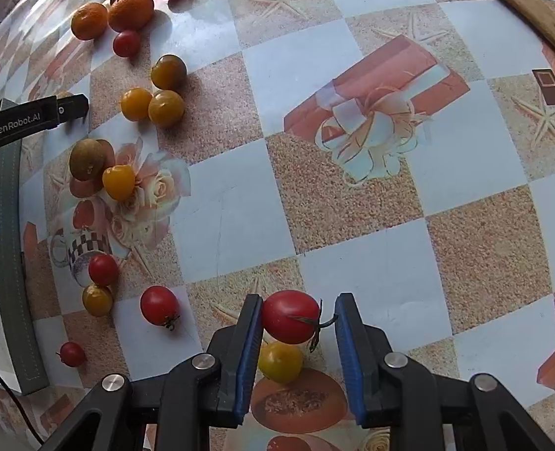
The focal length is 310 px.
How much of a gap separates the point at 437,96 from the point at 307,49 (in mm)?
78

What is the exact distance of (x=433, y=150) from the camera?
0.135 meters

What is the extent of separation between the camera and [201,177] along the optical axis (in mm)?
165

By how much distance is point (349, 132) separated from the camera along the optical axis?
0.479 ft

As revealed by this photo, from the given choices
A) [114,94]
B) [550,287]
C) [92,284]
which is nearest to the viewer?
[550,287]

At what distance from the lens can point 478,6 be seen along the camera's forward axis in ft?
0.421

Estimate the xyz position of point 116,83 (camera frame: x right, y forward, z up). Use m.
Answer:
(-0.124, 0.190, 0.108)

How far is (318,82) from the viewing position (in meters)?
0.152

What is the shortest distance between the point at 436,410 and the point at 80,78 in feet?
1.019

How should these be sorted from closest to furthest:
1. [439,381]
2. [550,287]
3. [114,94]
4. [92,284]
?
[439,381] → [550,287] → [92,284] → [114,94]

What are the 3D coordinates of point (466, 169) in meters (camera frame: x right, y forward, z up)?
(0.095, 0.130, 0.029)

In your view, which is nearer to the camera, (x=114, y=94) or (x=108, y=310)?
(x=108, y=310)

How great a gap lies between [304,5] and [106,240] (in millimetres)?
200

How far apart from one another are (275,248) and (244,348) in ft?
0.245

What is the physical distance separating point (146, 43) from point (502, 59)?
24.6cm

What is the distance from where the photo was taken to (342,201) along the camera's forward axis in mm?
145

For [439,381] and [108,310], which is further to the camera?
[108,310]

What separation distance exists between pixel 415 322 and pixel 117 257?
0.179 m

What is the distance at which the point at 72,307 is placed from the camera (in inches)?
7.43

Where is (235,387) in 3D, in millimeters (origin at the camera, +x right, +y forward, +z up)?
(-11, 67, -40)

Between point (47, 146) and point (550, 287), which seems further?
point (47, 146)

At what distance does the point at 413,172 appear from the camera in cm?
13.7

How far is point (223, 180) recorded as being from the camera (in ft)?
0.529
